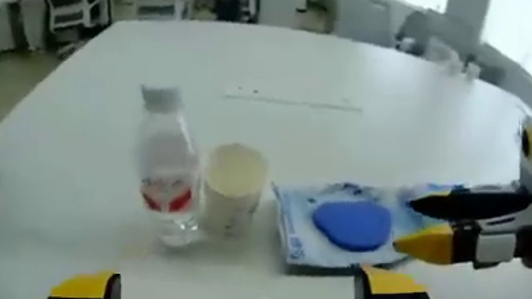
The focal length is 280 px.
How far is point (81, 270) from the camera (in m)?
0.25
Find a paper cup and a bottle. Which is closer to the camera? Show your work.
Paper cup: at (237, 169), depth ≈ 27.4 cm
Bottle: at (169, 162), depth ≈ 21.2 cm
Depths: 21.2 < 27.4
Closer: bottle
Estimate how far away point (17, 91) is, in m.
1.93
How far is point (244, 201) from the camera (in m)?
0.25
